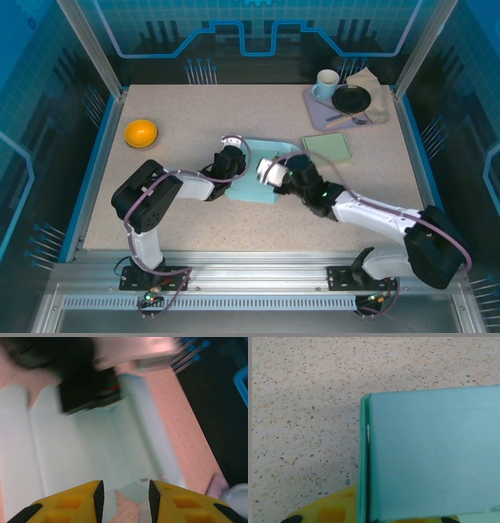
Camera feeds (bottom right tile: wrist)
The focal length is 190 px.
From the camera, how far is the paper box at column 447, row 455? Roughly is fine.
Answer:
6 centimeters or so.
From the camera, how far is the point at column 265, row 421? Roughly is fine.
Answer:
18 centimeters or so.
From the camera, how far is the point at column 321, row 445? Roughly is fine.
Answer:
17 centimeters or so.
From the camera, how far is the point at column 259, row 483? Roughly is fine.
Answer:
15 centimeters or so.
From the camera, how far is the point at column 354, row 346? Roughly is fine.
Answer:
24 centimeters or so.
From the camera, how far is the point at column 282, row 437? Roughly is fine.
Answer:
17 centimeters or so.
